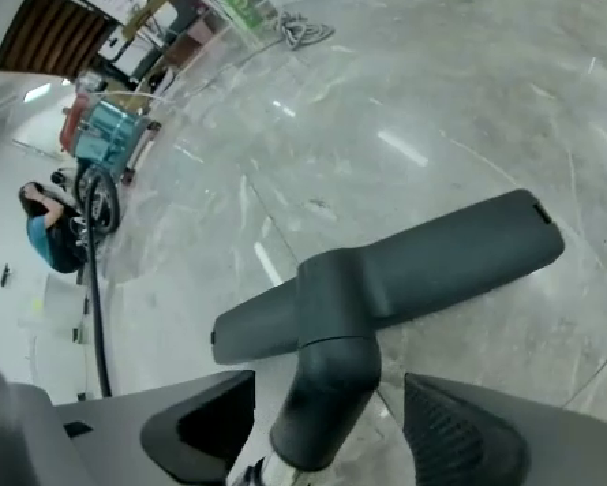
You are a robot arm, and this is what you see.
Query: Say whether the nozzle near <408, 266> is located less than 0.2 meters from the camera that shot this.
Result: yes
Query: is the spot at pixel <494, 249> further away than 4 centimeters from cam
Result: yes
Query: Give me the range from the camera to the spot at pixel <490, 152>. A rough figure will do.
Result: About 0.11 meters.
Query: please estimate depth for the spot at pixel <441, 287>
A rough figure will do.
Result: I'd say 0.09 meters.
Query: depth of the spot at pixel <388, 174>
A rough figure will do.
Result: The depth is 0.16 meters.
